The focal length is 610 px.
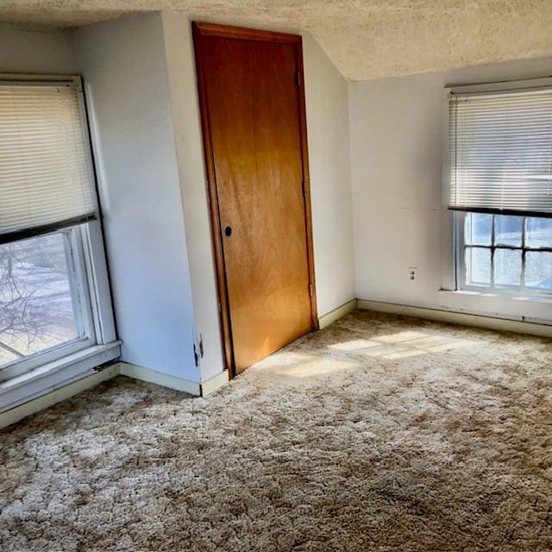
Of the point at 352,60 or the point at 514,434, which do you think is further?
the point at 352,60

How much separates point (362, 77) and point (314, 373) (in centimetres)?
213

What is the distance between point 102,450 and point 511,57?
3243 millimetres

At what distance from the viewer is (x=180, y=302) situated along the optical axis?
11.2 ft

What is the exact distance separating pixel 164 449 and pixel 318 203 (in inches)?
81.7

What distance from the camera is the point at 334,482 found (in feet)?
8.52

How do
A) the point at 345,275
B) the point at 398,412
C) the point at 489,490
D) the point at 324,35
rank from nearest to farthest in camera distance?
1. the point at 489,490
2. the point at 398,412
3. the point at 324,35
4. the point at 345,275

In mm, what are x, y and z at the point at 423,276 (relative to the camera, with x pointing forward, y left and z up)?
(4457, -1075, -3)

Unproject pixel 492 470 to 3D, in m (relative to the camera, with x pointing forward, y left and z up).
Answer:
(2.61, -0.92, -0.83)

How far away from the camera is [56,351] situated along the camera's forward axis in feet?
11.6

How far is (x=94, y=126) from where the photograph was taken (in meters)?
3.49

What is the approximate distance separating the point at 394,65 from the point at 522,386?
222cm

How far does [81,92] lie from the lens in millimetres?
3443

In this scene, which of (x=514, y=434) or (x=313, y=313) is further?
(x=313, y=313)

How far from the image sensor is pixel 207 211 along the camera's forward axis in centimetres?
340

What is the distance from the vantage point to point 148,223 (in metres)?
3.42

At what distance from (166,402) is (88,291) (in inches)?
33.3

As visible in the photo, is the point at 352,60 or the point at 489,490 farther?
the point at 352,60

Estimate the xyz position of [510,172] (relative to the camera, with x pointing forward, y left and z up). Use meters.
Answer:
(3.88, -1.49, 0.66)

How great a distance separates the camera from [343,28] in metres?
3.82

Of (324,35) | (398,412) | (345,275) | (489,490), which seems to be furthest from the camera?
(345,275)

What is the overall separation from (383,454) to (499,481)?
19.8 inches

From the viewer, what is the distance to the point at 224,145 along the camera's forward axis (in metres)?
3.46
